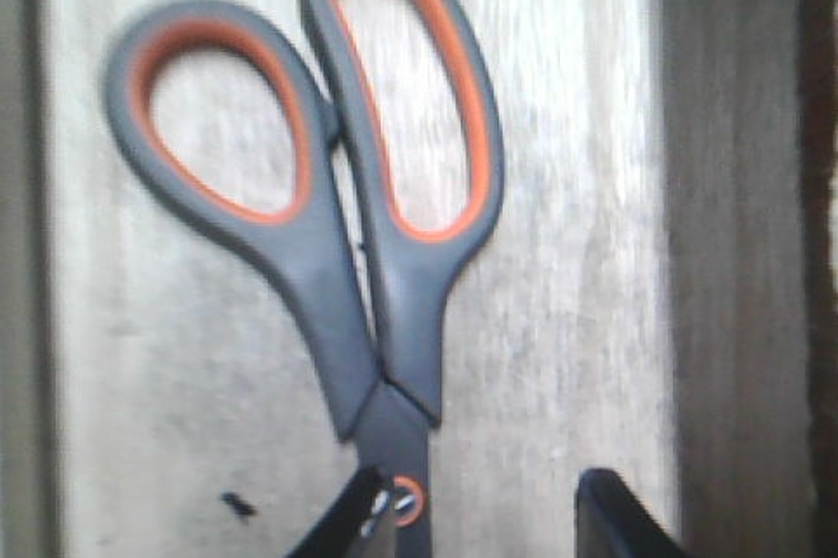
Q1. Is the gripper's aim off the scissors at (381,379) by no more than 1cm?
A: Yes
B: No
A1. B

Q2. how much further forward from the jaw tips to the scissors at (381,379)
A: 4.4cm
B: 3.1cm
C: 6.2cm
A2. C

